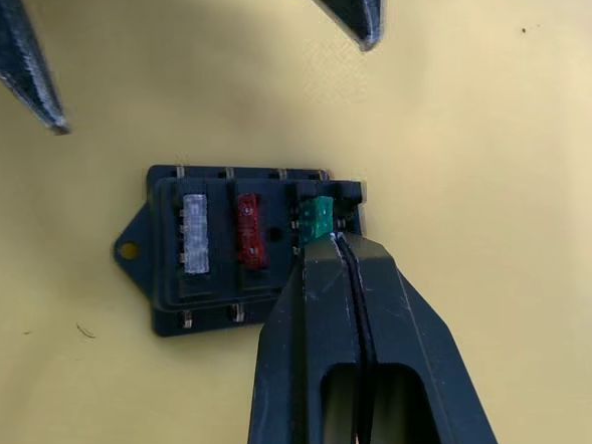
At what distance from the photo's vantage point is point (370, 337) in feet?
0.206

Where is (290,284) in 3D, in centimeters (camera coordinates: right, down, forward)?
(-0.1, 1.2, 7.3)

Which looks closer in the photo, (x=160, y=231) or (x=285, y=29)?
(x=160, y=231)

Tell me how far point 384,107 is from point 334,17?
61 mm

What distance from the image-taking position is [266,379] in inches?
2.31

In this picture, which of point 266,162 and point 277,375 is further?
point 266,162

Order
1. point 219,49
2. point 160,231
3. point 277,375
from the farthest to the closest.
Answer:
point 219,49
point 160,231
point 277,375

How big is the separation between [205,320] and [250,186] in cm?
4.5

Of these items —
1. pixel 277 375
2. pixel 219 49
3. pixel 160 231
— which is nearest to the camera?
pixel 277 375

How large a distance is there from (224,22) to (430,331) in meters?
0.136

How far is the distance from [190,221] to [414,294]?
0.243 feet

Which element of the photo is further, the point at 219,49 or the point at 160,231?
the point at 219,49

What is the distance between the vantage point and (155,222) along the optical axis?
12.0cm

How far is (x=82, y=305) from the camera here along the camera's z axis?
114mm

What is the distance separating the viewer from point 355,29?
0.100 m

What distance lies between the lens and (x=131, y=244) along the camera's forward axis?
120 mm

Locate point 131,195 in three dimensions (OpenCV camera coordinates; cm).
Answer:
(-5.3, -0.9, 12.6)

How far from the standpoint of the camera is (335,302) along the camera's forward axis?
0.067m

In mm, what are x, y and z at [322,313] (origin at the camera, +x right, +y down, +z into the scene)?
(4, 15, 65)

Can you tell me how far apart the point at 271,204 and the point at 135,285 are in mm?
50

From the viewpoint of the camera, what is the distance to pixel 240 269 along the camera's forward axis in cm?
12.5

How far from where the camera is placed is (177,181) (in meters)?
0.122
